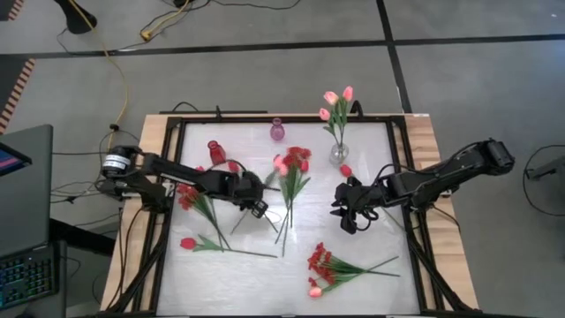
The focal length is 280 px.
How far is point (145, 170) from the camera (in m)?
0.67
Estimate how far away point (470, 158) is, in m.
0.68
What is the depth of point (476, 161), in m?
0.67
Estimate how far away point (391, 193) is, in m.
0.75
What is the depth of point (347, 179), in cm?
90.8
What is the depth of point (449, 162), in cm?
70.1
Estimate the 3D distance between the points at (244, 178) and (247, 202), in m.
0.08
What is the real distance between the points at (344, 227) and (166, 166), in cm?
51.2
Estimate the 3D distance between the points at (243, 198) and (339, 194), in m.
0.28
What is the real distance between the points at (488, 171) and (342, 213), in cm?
38.9
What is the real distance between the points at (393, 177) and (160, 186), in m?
0.71
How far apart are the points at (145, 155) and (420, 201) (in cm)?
81.4
